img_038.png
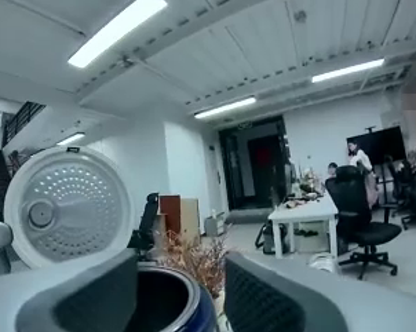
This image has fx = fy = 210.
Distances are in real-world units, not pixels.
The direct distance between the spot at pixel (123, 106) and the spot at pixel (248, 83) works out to 2.54 m.
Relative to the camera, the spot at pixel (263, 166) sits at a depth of 4.93 m.
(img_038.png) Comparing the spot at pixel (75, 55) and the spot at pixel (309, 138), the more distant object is the spot at pixel (309, 138).
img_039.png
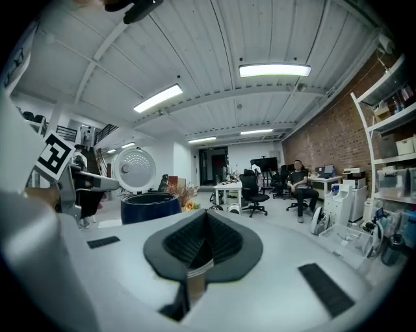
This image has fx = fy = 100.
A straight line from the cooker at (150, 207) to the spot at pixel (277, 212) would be 2.79 m long.
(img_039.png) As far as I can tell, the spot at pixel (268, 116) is 2.91 m from the camera.
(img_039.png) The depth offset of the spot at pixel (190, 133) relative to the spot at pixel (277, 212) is 2.27 m.
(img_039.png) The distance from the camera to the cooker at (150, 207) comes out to 0.30 m.
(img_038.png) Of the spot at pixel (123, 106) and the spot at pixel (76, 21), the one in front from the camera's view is the spot at pixel (76, 21).
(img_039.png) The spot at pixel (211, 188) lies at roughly 5.10 m from the camera.
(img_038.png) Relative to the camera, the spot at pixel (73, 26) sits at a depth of 1.60 m.
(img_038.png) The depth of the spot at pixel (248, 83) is 3.76 m.
